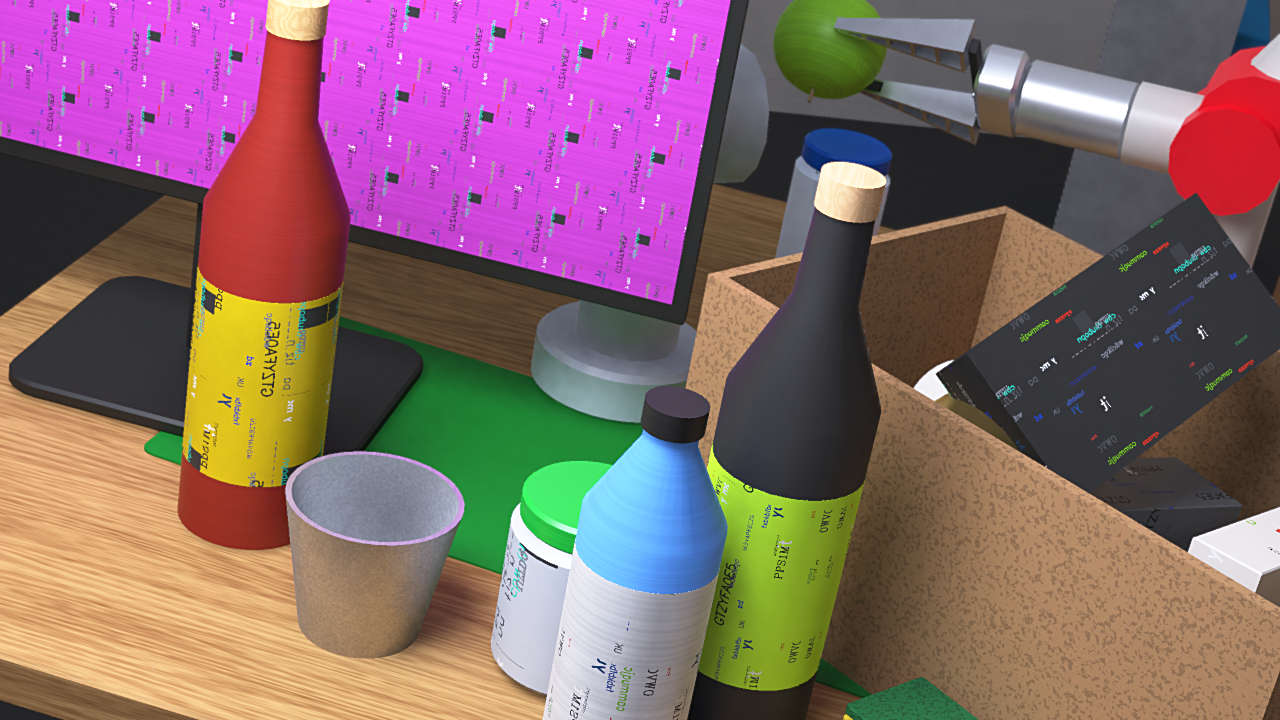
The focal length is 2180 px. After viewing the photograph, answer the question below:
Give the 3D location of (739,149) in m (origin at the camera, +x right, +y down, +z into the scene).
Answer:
(0.061, -0.128, 1.327)

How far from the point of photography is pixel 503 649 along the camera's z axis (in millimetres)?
1110

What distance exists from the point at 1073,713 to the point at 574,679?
24.5cm

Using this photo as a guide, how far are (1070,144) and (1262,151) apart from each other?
13.8 cm

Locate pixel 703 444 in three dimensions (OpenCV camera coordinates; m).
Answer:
(0.036, 0.047, 1.218)

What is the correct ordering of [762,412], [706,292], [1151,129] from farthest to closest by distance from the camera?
[1151,129], [706,292], [762,412]

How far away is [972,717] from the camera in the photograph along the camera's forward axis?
1.099 m

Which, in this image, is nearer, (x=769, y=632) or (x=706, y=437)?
(x=769, y=632)

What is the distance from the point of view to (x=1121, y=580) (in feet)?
3.349

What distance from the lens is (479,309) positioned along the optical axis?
4.912ft

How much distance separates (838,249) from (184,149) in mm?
470

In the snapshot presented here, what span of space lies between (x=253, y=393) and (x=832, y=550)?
316 millimetres

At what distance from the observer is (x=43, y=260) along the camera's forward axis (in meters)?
3.233

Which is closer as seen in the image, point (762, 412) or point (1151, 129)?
point (762, 412)

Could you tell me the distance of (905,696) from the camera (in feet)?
3.628

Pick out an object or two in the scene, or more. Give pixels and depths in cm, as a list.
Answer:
- monitor (418, 149): 125.3 cm
- cup (365, 576): 107.7 cm

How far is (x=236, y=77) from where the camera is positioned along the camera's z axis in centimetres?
126.0

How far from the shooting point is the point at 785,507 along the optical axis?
102.8cm
